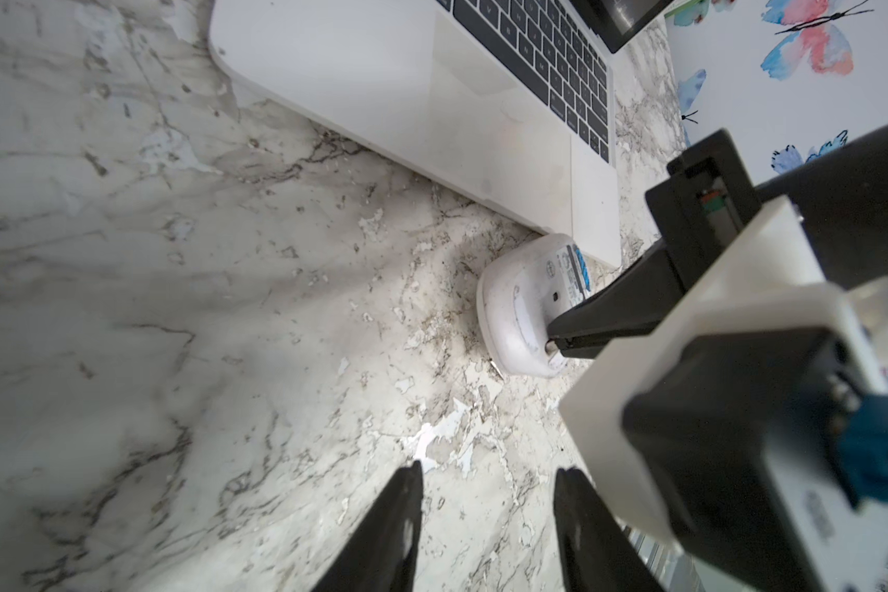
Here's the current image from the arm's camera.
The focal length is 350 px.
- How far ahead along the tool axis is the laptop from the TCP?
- 0.163 meters
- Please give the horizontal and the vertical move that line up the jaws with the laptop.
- left 0.021 meters, up 0.102 meters
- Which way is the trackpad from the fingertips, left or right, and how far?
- right 0.007 meters
